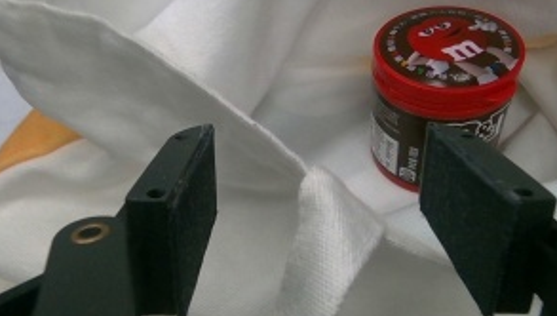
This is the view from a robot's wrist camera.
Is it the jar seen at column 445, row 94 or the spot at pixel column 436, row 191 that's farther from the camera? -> The jar seen at column 445, row 94.
